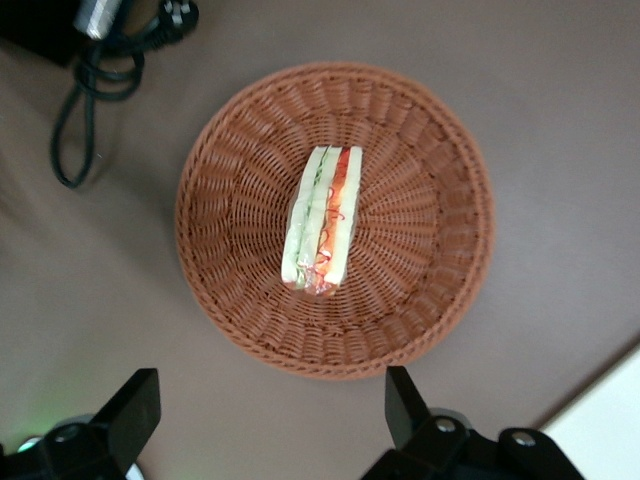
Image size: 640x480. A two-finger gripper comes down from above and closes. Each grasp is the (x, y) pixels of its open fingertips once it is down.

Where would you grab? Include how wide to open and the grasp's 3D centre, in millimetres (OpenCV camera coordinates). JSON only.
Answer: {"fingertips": [[277, 229], [364, 221]], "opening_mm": 72, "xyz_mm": [-2, -16, 321]}

